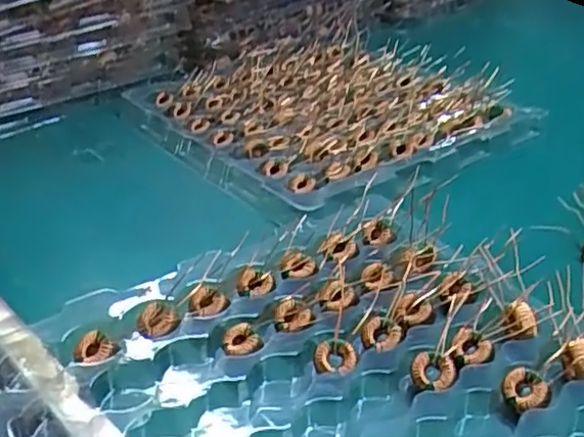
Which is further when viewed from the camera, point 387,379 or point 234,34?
point 234,34

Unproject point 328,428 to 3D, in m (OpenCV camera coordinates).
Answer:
(0.017, 0.100, 0.318)

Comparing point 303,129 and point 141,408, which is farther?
point 303,129

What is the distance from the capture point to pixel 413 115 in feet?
2.00

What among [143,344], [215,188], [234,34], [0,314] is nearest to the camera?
[143,344]

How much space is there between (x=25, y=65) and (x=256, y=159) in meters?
0.24

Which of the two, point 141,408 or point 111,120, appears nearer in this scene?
point 141,408

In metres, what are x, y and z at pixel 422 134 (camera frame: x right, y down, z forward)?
(0.113, -0.073, 0.578)

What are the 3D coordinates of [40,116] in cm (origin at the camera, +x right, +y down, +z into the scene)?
(-23.8, -9.6, 63.8)

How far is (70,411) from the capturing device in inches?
12.87

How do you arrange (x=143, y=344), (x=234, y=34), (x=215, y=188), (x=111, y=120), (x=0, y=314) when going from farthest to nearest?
(x=234, y=34) > (x=111, y=120) > (x=215, y=188) > (x=0, y=314) > (x=143, y=344)

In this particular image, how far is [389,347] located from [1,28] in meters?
0.44

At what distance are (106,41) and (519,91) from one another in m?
0.41

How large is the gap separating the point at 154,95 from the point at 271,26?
0.23 m

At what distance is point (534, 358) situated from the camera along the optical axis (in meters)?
0.34

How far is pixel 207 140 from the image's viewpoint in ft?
1.87

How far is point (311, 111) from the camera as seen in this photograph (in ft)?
2.05

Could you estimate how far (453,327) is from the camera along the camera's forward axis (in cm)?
36.3

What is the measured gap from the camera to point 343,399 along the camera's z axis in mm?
324

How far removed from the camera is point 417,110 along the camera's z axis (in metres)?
0.61

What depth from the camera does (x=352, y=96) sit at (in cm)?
66.0

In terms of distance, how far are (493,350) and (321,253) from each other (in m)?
0.12

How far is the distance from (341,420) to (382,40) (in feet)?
1.96
